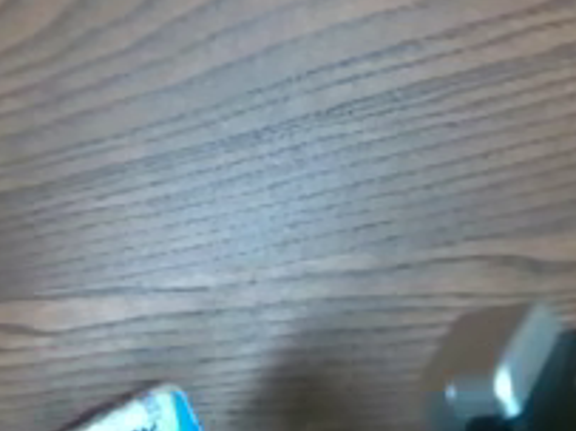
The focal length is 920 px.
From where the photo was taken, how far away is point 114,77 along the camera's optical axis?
1.159 feet

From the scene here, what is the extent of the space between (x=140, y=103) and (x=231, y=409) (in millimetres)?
121

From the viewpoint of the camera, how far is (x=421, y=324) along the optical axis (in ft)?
1.212

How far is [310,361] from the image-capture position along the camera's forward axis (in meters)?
0.358

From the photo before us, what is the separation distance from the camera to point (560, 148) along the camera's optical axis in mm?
392

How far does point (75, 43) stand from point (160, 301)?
105 mm

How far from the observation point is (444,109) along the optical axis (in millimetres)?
382

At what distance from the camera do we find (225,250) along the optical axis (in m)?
0.356

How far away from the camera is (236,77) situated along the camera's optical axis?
0.364 meters

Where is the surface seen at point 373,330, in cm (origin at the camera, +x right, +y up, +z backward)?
(3.2, -4.4, -36.5)

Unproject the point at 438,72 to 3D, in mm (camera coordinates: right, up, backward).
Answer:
(62, 60, -384)

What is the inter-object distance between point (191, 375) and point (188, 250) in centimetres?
4.6

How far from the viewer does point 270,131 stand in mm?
365

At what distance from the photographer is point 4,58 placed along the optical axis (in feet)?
1.131

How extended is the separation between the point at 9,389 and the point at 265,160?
0.421 ft

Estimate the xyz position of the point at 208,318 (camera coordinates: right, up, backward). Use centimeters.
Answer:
(-3.1, -3.8, -35.1)

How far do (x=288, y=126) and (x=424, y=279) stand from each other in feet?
0.265
